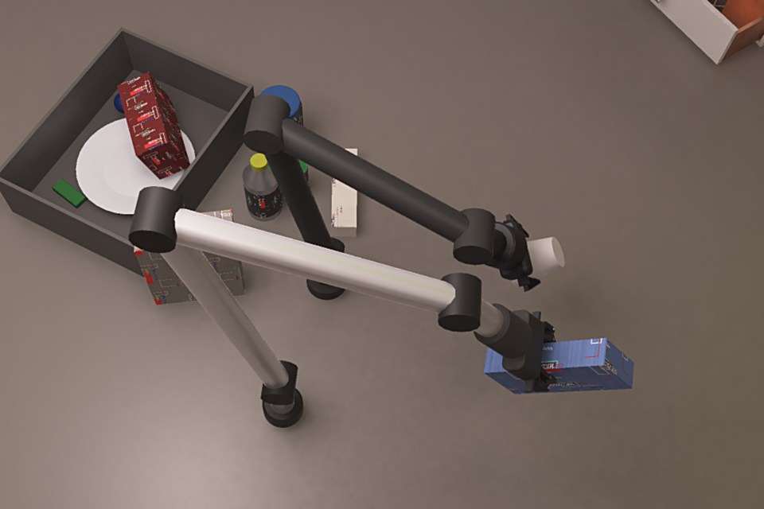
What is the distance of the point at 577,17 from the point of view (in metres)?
2.032

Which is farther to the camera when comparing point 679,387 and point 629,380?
point 679,387

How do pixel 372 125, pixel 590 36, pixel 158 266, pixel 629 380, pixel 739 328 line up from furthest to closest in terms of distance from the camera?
pixel 590 36
pixel 372 125
pixel 739 328
pixel 158 266
pixel 629 380

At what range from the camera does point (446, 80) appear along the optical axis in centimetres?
193.3

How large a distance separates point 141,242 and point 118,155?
0.839 m

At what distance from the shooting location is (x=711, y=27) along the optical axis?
6.342ft

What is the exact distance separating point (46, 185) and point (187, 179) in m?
0.310

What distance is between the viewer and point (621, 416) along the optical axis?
5.245ft

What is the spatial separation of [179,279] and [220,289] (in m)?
0.444

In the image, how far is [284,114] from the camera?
127.2cm

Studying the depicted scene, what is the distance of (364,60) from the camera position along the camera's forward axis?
194.9 cm

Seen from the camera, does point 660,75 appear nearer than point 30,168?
No

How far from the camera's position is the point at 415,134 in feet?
6.116

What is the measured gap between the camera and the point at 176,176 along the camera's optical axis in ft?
5.830

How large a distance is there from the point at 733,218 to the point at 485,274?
51.4cm

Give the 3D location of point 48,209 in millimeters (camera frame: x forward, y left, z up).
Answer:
(1628, 590, 80)

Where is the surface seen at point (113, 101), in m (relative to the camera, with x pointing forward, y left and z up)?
(1.866, 0.546, 0.311)

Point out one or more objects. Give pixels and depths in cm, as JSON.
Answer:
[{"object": "box", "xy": [571, 367], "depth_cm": 124.8}, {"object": "block", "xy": [69, 193], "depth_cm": 174.4}]
